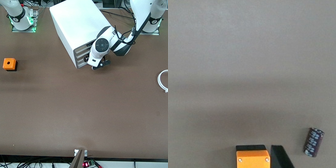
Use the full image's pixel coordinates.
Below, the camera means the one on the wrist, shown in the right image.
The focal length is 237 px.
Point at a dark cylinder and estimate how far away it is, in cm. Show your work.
Position in the image: (314, 142)
Opposite edges: (308, 156), (317, 128)
Apparent size = √((317 - 308)² + (156 - 128)²) = 29 px
Real size ≈ 6.8 cm
Distance = focal length × real size / apparent size = 237 × 6.8 / 29 = 55.6 cm
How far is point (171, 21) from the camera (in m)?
0.552
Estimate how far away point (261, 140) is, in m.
0.571
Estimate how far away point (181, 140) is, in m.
0.575
